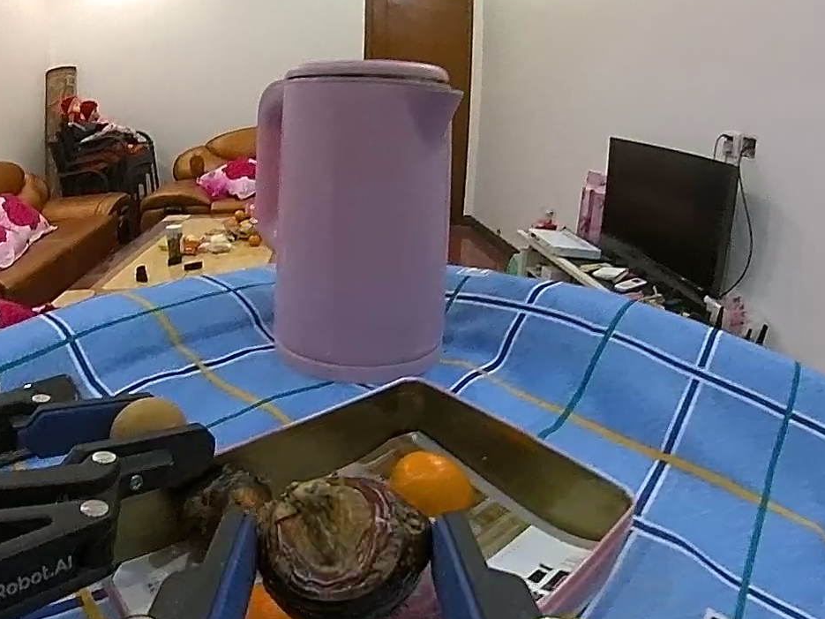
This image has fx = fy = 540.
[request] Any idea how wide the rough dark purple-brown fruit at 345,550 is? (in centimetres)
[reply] Looks like 3.7 cm.
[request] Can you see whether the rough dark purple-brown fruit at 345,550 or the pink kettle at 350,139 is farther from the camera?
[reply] The pink kettle.
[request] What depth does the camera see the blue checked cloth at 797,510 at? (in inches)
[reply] I'd estimate 9.7 in.
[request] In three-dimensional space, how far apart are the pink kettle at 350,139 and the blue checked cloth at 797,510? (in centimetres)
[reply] Approximately 38.0 cm.
